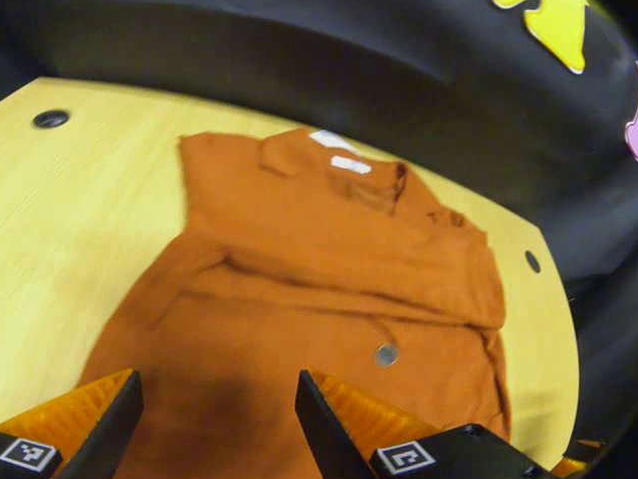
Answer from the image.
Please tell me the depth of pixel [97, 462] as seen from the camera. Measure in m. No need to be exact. 0.06 m
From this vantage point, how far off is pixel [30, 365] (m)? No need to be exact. 0.14 m
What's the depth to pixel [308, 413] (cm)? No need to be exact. 12 cm
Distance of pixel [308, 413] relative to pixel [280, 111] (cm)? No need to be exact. 37 cm
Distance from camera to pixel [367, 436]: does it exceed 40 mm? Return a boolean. True
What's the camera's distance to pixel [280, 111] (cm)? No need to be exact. 37 cm
